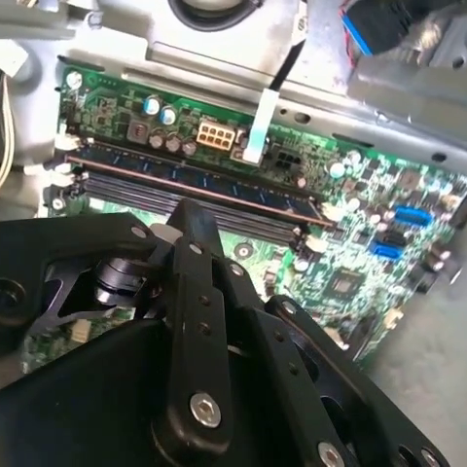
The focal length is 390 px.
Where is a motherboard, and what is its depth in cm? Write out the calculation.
Pixel: (341, 226)
Endpoints: (58, 132), (437, 278)
Apparent span = √((437 − 58)² + (278 − 132)²) = 406 px
Physical span ≈ 24.3 cm
Distance = focal length × physical span ÷ apparent span = 390 × 24.3 ÷ 406 = 23.3 cm
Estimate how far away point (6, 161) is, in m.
0.220
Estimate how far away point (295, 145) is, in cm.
21.1
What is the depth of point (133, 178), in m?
0.219
